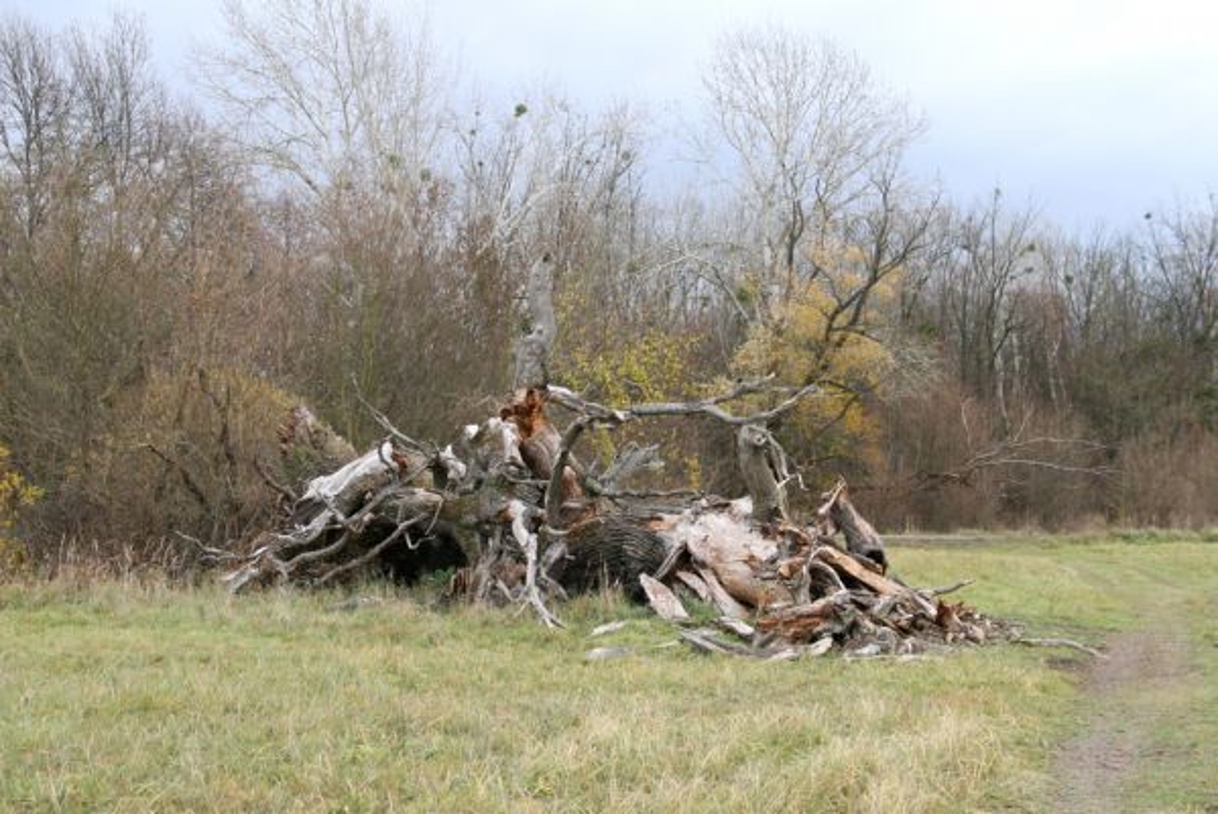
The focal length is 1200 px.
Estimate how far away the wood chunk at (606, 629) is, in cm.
1075.4
